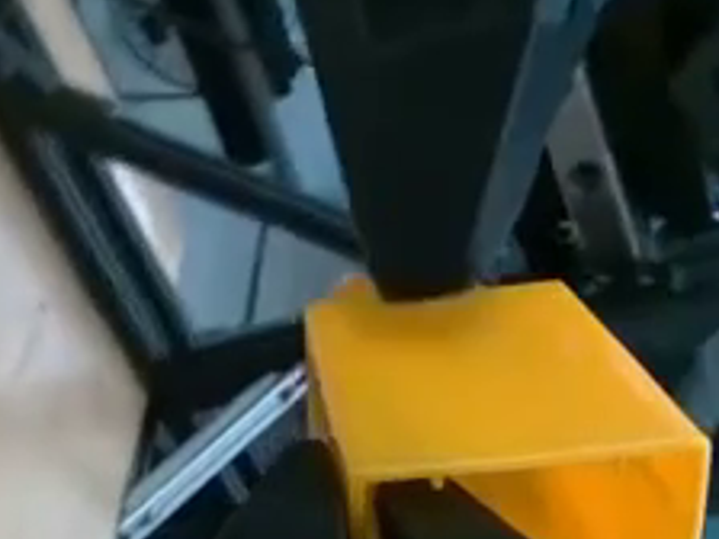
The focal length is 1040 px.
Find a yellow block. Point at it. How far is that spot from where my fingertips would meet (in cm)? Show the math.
Where the fingertips would meet: pixel (348, 478), depth ≈ 11.0 cm
Yellow block: pixel (483, 393), depth ≈ 10.2 cm
Forward = object depth - fingertip depth = 10.2 - 11.0 = -0.8 cm
Right of the fingertips ≈ 1.2 cm
Down from the fingertips ≈ -1.0 cm
Distance = sqrt(forward^2 + right^2 + down^2) = sqrt((-0.8)^2 + 1.2^2 + (-1.0)^2) = 1.8 cm
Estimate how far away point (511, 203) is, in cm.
11.3
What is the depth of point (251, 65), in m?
0.87
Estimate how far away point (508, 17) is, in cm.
12.3
